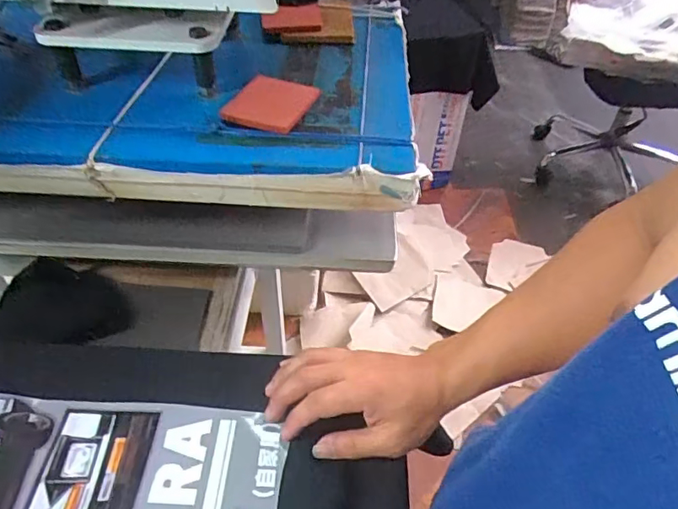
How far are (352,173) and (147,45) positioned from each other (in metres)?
0.25

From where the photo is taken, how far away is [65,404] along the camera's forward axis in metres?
0.44

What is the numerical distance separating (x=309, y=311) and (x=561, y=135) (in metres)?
1.72

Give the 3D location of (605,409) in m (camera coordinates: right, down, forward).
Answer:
(0.111, 0.064, 0.214)

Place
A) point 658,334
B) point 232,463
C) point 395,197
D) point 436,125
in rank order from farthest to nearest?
point 436,125, point 395,197, point 232,463, point 658,334

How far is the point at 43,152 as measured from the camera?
50.0 cm

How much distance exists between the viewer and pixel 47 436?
1.379 feet

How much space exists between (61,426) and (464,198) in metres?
2.02

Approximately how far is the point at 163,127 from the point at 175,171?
58mm

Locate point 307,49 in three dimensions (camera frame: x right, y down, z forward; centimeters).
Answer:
(-4.2, -27.1, 68.0)

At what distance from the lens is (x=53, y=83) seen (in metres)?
0.56

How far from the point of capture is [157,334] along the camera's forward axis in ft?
2.04

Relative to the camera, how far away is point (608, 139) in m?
2.27

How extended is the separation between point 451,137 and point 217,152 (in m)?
1.73

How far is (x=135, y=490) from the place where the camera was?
0.39 m

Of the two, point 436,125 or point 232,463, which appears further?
point 436,125

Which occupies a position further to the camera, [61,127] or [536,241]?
[536,241]

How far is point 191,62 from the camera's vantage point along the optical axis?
0.54 m

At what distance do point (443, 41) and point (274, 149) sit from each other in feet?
4.36

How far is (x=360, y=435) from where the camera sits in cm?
40.8

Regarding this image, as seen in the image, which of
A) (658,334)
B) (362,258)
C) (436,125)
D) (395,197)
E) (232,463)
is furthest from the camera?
(436,125)

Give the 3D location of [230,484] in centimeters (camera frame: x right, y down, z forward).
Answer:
(-8.4, 17.8, 39.8)

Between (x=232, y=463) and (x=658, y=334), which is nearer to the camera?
(x=658, y=334)
